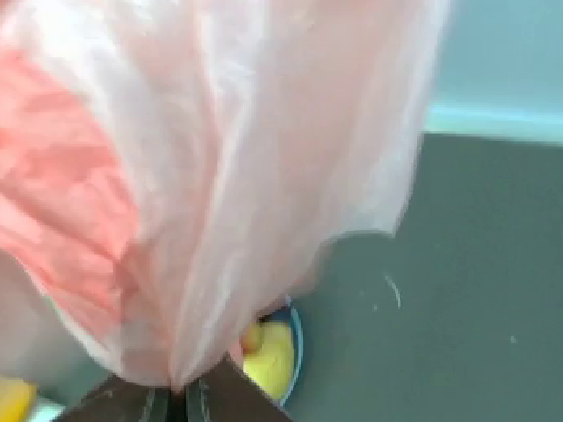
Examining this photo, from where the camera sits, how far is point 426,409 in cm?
60.2

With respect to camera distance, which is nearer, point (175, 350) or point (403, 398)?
point (175, 350)

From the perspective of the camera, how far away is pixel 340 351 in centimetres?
64.5

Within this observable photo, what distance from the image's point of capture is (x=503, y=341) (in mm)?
622

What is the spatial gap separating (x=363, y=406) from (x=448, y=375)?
0.085 metres

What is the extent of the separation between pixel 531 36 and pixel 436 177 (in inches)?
6.56

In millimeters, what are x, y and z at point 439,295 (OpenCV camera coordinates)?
(155, 85, 656)

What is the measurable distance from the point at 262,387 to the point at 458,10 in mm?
406

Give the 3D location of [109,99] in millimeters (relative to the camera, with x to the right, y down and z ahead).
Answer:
(-36, -24, 131)

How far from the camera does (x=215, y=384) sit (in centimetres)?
9.6

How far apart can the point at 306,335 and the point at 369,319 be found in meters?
0.066

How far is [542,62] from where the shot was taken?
2.213 feet

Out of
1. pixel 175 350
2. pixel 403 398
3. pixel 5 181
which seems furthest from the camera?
pixel 403 398

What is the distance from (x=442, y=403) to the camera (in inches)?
23.74

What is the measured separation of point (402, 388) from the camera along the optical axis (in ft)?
2.021

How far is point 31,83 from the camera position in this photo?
0.443 feet

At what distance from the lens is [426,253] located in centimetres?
68.2

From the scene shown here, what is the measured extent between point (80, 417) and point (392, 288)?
60.7 centimetres

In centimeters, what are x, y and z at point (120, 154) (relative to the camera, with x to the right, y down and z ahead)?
(-3.4, -1.2, 13.1)

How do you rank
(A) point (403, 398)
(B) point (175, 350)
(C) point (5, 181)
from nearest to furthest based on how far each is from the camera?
(B) point (175, 350) < (C) point (5, 181) < (A) point (403, 398)

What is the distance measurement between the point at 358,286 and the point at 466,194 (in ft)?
0.506

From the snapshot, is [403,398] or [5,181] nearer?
[5,181]
